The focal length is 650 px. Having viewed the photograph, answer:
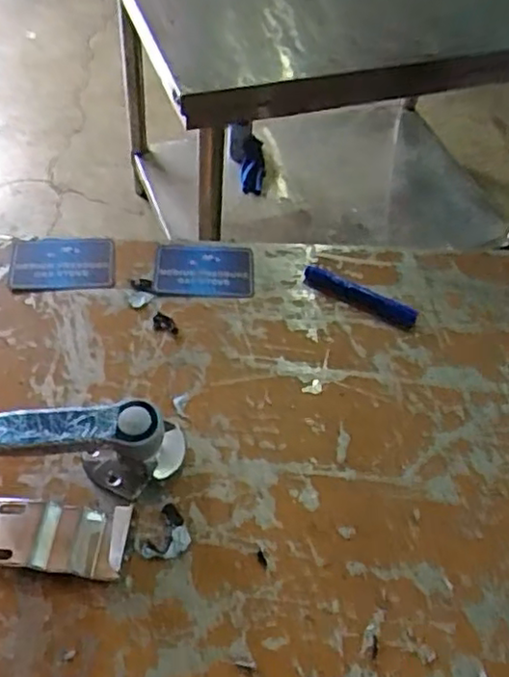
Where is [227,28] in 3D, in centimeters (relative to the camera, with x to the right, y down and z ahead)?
(-4.4, -51.2, 110.2)

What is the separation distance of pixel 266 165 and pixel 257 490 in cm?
132.9

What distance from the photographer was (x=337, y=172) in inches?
69.60

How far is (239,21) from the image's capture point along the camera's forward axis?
1092 millimetres

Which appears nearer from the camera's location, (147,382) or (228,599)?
(228,599)

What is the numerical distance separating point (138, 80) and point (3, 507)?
1326mm

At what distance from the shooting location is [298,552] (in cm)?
55.3

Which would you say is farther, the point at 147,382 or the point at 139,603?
the point at 147,382

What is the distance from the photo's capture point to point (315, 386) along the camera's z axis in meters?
0.65

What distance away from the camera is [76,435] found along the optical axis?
1.769ft

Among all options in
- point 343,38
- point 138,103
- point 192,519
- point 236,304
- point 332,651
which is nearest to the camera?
point 332,651

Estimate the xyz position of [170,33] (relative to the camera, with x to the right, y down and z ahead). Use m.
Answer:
(-0.141, -0.510, 1.116)

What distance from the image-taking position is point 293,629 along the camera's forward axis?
51.6 cm

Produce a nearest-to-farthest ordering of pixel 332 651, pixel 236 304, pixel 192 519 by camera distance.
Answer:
pixel 332 651
pixel 192 519
pixel 236 304

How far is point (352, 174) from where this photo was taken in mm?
1753

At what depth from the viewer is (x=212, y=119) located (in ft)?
3.28

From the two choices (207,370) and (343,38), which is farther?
(343,38)

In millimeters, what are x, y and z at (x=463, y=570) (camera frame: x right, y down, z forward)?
(178, 198, 548)

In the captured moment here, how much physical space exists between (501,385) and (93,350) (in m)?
0.41

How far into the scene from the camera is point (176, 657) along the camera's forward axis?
50.0 centimetres

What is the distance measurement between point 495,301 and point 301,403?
9.91 inches

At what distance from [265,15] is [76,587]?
94.4 cm

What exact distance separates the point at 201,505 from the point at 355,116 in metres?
1.66
